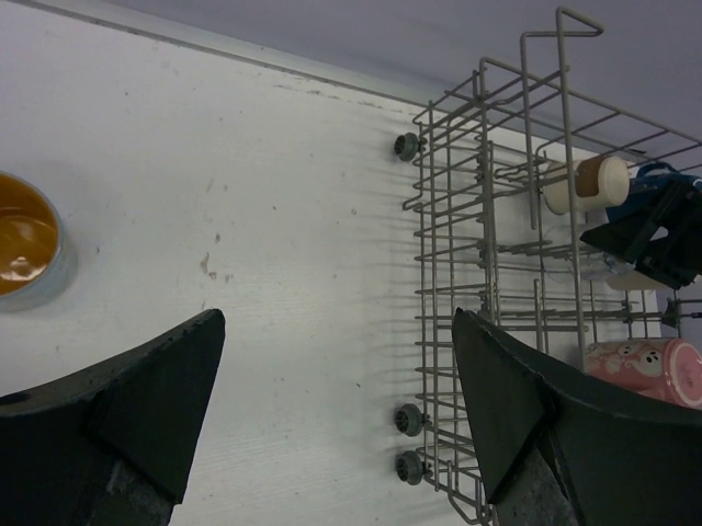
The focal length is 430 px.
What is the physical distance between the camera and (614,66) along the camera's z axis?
21.10 inches

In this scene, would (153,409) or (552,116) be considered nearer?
(153,409)

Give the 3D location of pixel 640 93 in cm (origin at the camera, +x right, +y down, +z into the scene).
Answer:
(40.1, -24.6, 60.0)

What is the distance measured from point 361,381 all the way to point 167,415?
39.6cm

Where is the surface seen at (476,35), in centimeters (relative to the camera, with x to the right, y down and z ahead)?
(13.2, -25.8, 47.3)

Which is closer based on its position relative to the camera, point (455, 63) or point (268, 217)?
point (268, 217)

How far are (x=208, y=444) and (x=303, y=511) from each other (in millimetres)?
124

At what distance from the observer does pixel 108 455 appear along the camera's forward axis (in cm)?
8.4

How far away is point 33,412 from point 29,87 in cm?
43.7

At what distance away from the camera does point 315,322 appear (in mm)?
473

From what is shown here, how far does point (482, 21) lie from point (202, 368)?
0.47 m

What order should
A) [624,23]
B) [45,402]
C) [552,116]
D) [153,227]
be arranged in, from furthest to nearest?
[552,116]
[624,23]
[153,227]
[45,402]

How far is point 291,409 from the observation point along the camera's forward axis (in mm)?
447

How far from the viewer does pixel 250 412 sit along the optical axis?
42.7cm

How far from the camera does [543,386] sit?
0.08m

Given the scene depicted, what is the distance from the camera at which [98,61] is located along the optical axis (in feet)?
1.33

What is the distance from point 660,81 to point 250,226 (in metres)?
0.58

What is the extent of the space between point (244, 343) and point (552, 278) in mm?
481

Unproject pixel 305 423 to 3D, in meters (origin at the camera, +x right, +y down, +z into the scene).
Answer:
(-0.056, 0.166, 0.452)

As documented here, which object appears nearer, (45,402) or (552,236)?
(45,402)

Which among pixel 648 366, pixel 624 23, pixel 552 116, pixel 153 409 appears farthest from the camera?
pixel 552 116

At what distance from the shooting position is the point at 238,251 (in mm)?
444

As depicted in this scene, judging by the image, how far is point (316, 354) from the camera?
0.47 meters
